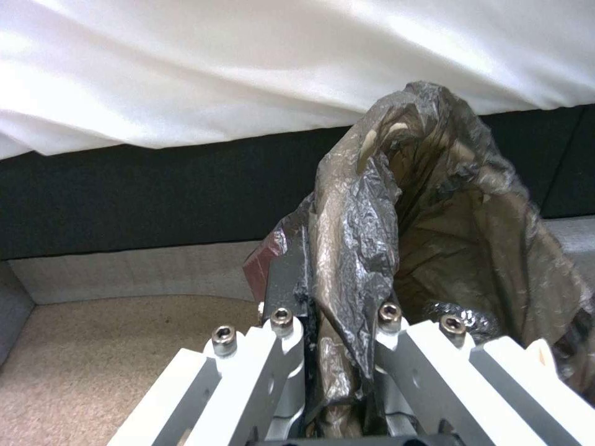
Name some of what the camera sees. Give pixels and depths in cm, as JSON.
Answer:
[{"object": "crinkled black bag", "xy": [458, 204], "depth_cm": 17.8}]

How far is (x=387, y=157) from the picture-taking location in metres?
0.155

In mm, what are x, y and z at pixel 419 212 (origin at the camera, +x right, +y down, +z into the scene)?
(76, -7, 187)

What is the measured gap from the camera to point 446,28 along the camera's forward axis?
0.257m

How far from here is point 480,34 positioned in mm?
262

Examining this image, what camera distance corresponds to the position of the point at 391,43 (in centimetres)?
25.9

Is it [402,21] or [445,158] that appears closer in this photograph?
[445,158]

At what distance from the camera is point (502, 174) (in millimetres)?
164

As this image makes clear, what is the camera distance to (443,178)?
173mm

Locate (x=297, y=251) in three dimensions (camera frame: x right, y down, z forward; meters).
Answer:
(0.000, 0.008, 0.130)

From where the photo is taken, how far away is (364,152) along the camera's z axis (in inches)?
5.43

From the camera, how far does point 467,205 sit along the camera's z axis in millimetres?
175

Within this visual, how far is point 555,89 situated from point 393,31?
17.5 centimetres

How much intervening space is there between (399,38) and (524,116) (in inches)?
5.85

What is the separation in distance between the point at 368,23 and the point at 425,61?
5.9cm

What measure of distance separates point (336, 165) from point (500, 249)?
0.356ft

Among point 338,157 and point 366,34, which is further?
point 366,34
